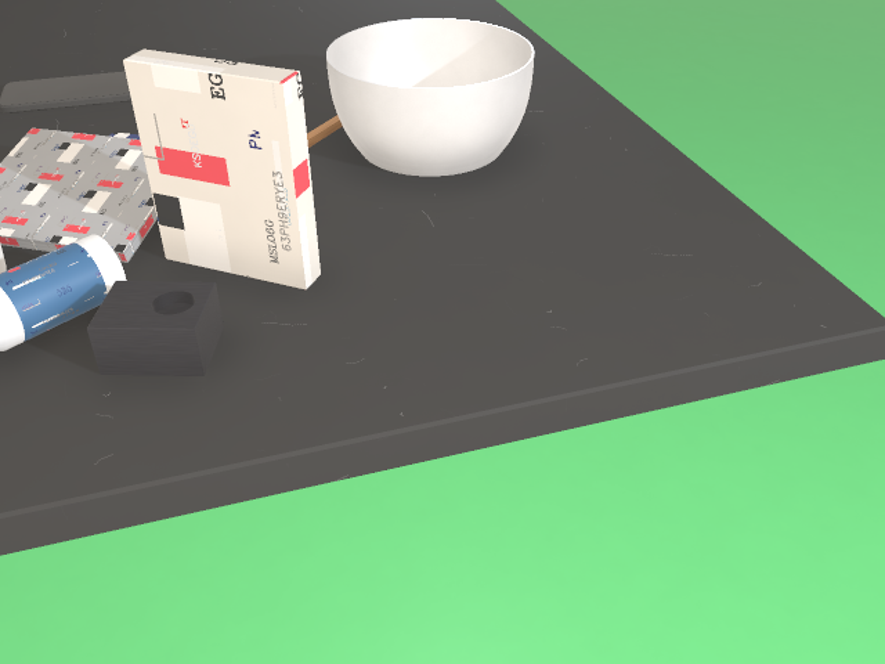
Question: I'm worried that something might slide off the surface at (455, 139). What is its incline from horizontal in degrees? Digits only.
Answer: 76

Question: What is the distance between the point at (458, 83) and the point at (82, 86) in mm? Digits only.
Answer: 387

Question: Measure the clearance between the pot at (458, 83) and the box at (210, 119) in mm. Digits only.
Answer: 144

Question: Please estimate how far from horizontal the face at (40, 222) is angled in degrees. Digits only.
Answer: 13

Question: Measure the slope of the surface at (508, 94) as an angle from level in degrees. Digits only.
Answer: 87

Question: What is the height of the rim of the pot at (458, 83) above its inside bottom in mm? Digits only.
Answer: 78

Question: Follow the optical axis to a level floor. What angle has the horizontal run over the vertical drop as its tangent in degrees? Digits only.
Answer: 54

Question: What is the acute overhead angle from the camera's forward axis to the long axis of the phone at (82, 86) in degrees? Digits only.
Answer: 76

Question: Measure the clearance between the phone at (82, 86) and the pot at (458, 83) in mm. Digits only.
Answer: 228

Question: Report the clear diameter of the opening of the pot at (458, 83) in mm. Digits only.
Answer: 173

